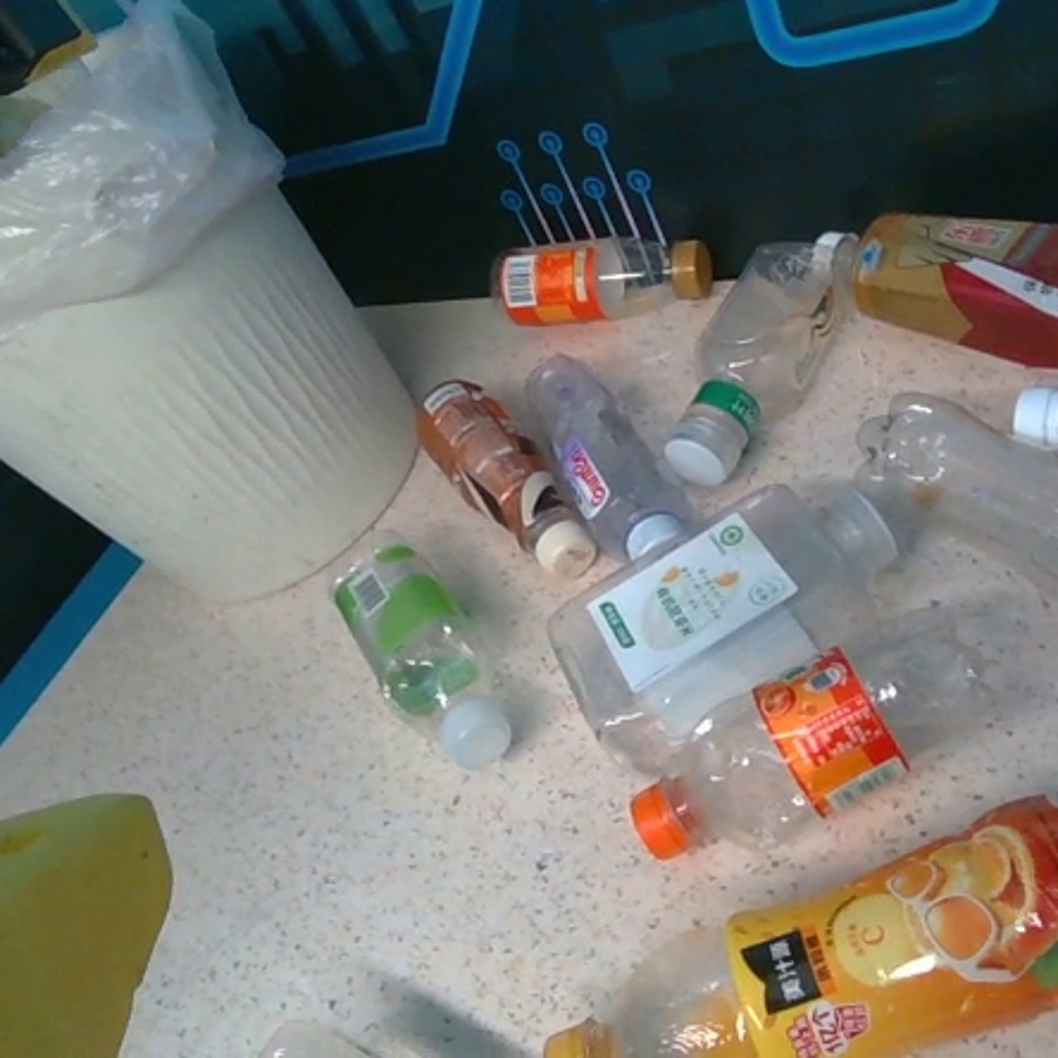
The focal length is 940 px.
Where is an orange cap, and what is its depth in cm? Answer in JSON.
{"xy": [661, 820], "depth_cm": 38.7}
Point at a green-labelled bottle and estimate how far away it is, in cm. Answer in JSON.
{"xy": [411, 644], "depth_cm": 47.5}
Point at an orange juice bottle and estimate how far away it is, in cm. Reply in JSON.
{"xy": [913, 949], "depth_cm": 29.4}
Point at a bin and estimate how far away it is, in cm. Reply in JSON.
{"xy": [151, 427], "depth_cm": 52.1}
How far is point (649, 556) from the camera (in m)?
0.458
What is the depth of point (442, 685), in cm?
46.6
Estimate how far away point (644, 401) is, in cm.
61.9
